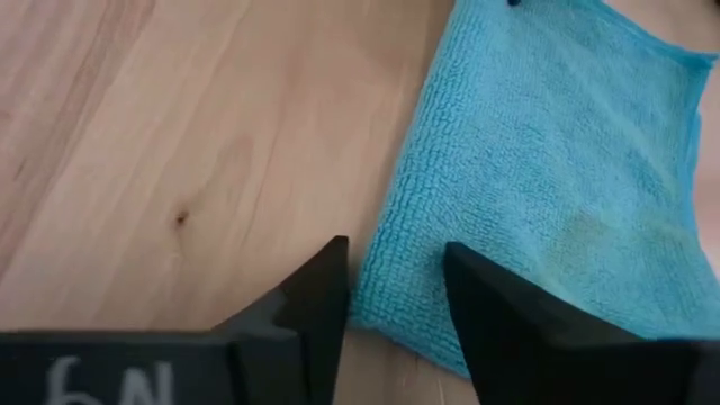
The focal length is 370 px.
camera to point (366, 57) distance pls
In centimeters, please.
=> Point (366, 57) sits about 11.7 cm away.
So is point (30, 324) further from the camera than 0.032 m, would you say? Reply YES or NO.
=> YES
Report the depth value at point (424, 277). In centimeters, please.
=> The camera is 10.1 cm from point (424, 277).
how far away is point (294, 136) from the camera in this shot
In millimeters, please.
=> The camera is 98 mm from point (294, 136).
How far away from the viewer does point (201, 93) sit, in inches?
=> Roughly 3.6 in.
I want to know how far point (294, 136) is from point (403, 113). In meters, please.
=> Around 0.038 m.
